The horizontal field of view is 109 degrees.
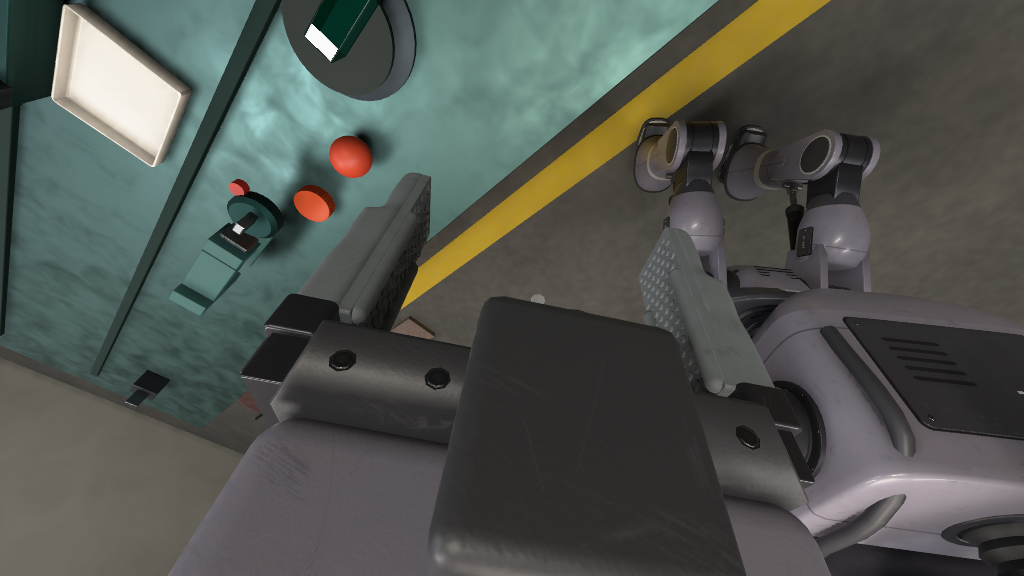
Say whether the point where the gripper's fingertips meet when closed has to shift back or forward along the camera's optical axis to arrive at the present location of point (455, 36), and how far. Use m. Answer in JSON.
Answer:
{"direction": "forward", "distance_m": 0.271}

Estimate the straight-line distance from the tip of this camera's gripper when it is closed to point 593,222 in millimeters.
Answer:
1384

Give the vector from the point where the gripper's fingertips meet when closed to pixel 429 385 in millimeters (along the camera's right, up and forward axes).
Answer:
(-28, -42, -88)

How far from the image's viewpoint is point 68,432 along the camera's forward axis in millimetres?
2912

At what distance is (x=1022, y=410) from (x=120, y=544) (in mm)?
4713

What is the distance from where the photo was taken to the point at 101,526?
111.24 inches

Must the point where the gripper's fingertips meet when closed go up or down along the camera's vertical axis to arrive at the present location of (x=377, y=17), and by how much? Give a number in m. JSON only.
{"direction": "up", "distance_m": 0.261}

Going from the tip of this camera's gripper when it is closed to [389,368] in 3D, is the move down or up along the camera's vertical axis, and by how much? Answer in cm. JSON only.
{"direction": "down", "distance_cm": 4.0}

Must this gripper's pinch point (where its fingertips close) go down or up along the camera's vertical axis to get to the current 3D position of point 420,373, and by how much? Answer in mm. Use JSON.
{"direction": "down", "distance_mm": 41}

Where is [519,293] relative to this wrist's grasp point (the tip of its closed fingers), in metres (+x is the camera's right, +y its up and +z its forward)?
(0.024, -0.051, 1.632)

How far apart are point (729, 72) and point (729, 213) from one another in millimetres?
500

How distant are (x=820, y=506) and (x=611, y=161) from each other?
1142 millimetres

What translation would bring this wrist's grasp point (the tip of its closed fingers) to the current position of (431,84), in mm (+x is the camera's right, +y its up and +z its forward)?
(-114, 232, 309)

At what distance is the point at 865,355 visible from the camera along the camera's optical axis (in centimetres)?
42.1

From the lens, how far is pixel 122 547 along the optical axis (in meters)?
2.854

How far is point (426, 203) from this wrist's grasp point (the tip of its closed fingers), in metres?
0.048

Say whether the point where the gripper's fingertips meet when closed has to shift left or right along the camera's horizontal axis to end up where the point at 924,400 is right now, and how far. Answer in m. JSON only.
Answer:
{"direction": "right", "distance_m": 0.408}

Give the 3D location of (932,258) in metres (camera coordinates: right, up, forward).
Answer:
(1.628, 0.114, 1.426)

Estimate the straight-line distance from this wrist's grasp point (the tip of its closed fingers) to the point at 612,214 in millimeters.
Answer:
1374

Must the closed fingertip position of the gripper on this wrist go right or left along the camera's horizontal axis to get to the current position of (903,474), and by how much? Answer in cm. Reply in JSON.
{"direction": "right", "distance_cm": 34.0}
